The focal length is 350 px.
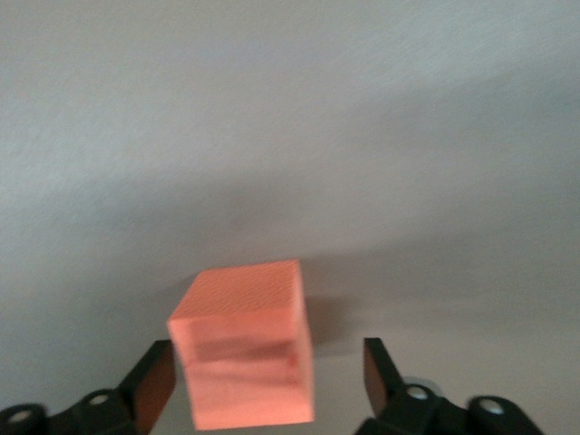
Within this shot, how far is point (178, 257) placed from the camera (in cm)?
21.6

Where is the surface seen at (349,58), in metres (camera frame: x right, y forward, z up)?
(0.031, 0.189, 0.087)

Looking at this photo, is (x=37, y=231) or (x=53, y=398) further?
(x=53, y=398)

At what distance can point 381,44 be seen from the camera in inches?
7.34

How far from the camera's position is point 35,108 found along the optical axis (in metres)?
0.197

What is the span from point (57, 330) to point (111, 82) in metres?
0.166

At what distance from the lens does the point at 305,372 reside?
175 millimetres

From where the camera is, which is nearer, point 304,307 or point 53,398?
point 304,307

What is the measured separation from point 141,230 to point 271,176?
8.6 cm

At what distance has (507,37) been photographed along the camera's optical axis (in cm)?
18.3

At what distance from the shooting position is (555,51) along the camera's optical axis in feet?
0.602

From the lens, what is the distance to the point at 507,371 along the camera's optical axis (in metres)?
0.227

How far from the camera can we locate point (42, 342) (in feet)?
0.771

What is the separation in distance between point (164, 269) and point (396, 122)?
0.164 m

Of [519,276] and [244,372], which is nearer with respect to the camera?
[244,372]

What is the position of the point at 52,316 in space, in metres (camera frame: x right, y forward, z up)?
(-0.159, 0.230, -0.065)

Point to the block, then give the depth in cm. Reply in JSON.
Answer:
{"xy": [245, 350], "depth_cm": 15.5}

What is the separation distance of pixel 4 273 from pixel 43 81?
0.124 meters
